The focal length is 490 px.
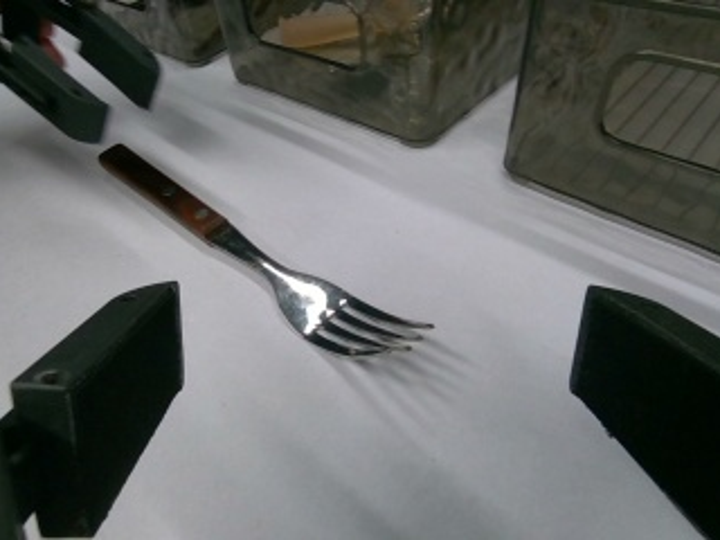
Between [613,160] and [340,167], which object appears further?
[340,167]

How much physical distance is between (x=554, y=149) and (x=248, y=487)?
0.162 meters

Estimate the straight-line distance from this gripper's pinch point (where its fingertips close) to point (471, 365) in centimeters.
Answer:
5.9

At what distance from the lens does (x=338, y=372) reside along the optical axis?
0.517 feet

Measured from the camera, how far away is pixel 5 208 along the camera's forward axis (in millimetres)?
236

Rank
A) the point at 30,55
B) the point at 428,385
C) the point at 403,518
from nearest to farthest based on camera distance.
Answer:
the point at 403,518
the point at 428,385
the point at 30,55

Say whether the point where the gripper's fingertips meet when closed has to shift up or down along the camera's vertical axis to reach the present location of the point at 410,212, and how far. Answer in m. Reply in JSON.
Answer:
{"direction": "up", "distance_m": 0.033}

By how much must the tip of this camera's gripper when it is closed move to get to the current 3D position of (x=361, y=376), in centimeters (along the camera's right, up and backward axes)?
(-0.1, -2.5, -4.3)

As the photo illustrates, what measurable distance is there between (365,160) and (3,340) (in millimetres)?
170

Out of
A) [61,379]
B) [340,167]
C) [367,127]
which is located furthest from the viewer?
[367,127]

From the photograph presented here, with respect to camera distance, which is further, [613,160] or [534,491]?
[613,160]

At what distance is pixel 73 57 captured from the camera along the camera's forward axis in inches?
14.21

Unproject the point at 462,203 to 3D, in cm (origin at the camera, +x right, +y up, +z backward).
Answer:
(4.2, 2.8, -20.7)

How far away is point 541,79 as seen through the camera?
0.592ft

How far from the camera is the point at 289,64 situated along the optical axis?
257 mm

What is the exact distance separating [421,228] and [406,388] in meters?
0.072

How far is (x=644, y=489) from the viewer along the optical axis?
5.05 inches

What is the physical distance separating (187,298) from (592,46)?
6.50 inches

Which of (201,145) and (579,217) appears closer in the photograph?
(579,217)

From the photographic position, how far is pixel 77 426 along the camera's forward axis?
0.060 m

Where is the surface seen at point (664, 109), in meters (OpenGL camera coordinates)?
(0.117, 0.062, -0.195)

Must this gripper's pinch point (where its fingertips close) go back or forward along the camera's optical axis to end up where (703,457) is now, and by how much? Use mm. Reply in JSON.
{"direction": "back", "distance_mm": 40}

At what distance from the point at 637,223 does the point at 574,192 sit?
2.5 cm

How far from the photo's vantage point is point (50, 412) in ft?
0.192

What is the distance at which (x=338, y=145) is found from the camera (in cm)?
24.4

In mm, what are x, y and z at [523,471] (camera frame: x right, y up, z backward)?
(43, -54, -133)

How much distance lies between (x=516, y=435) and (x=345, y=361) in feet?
0.182
